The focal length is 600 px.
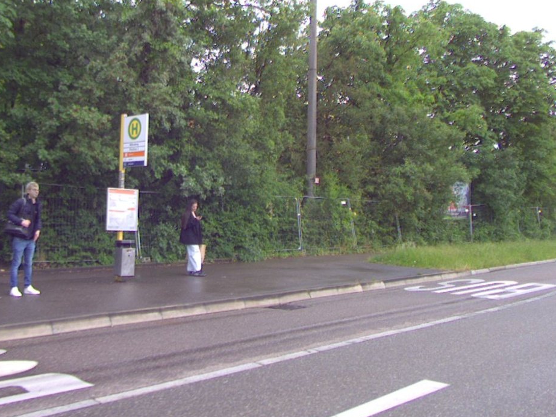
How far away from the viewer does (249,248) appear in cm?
1848

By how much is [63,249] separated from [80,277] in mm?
2343

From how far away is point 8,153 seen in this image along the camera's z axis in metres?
12.3

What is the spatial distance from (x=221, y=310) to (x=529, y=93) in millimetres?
30336

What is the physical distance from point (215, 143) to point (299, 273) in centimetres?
495

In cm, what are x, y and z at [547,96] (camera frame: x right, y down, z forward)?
(1486, -612, 3765)

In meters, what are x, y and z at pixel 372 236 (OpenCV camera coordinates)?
(3.67, 1.09, 25.30)

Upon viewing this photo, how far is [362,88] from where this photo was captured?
24.6 meters

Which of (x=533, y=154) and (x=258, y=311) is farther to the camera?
(x=533, y=154)

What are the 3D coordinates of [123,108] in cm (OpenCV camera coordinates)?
(-378, -237, 1435)

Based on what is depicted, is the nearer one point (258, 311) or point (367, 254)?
point (258, 311)

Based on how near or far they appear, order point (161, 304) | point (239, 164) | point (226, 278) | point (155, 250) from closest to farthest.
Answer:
1. point (161, 304)
2. point (226, 278)
3. point (155, 250)
4. point (239, 164)

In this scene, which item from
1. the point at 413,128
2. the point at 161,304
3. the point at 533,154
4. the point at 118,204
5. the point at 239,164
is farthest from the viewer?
the point at 533,154

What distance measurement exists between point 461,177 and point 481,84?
9.58 meters

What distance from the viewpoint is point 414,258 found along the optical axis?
19.1m

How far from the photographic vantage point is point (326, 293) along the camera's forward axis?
12785mm

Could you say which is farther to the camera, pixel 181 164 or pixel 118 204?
pixel 181 164

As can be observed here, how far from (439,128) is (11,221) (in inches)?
864

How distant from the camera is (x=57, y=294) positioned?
31.6 ft

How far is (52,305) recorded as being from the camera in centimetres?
862

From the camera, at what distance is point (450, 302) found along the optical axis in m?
12.2

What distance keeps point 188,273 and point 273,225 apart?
21.5 feet

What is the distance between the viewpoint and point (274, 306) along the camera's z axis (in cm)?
1131
